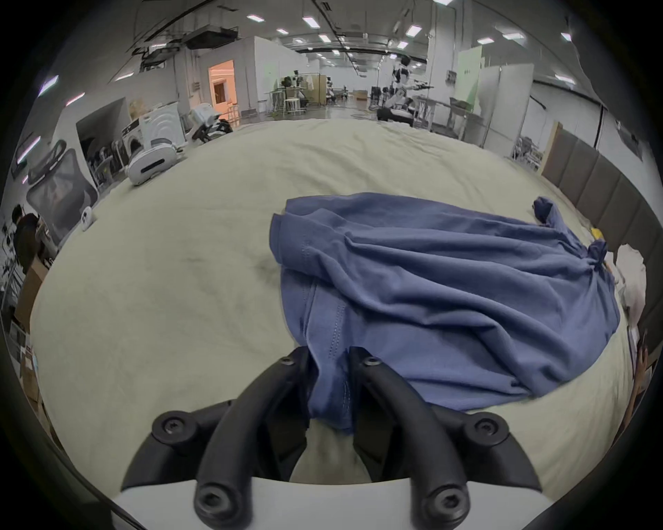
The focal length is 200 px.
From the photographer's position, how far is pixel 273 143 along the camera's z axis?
1.321 ft

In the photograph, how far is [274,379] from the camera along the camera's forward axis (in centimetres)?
7.0

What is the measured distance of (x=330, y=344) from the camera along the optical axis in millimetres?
106

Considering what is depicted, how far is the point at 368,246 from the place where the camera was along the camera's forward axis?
0.446 feet

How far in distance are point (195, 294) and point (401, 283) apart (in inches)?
6.11

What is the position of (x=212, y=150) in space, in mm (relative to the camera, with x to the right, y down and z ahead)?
(-337, -323, 422)

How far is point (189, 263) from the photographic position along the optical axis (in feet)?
0.503

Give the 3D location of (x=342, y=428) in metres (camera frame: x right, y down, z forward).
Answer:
(0.005, 0.086, 0.080)

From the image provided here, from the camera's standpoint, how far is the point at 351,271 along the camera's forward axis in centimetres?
13.1

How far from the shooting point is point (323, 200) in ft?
0.555

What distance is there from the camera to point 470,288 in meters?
0.123

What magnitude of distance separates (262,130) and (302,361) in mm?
727

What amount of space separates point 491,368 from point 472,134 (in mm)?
4284

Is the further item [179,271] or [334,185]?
[334,185]

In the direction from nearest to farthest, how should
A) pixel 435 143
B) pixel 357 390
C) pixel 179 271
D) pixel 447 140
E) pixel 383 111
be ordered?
pixel 357 390, pixel 179 271, pixel 435 143, pixel 447 140, pixel 383 111

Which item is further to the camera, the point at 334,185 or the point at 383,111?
the point at 383,111

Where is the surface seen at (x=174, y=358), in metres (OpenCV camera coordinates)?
(-0.110, 0.065, 0.097)

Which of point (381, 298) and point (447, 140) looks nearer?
point (381, 298)

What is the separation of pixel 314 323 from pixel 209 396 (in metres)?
0.083

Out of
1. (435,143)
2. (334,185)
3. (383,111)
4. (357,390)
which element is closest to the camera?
(357,390)

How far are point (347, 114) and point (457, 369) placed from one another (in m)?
5.234

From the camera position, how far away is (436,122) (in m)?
3.328

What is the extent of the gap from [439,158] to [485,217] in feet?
0.974
